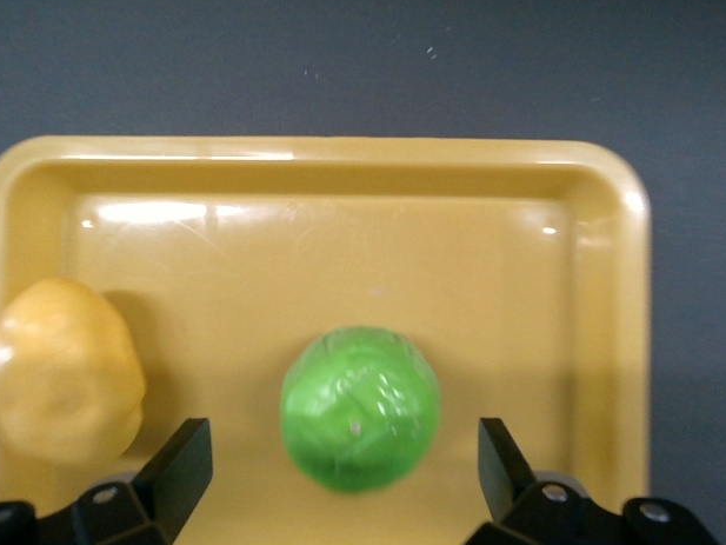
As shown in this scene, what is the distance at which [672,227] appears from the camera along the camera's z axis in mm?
253

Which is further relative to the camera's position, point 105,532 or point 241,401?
point 241,401

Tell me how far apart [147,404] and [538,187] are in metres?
0.245

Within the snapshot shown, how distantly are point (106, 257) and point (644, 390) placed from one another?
292 mm

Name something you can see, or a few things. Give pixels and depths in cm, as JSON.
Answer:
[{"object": "apple", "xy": [360, 407], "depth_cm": 18.6}, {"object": "tray", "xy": [339, 225], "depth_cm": 25.3}, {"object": "potato", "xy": [64, 372], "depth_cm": 19.1}]

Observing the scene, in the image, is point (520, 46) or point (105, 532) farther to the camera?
point (520, 46)

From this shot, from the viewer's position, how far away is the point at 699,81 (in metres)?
0.254

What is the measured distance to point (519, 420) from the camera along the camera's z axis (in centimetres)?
25.0

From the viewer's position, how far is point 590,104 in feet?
0.836

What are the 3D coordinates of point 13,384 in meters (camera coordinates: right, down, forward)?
(-0.146, 0.047, 0.189)

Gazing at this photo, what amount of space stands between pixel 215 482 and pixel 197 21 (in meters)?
0.260

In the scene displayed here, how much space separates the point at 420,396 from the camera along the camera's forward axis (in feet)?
0.642

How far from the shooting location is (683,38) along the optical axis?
25.5 cm

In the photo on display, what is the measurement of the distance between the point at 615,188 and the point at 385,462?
171mm

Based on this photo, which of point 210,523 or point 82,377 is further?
point 210,523

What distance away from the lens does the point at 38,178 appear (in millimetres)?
227

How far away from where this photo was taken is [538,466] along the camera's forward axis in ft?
0.819

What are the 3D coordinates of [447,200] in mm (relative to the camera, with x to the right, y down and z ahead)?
(47, -40, 253)
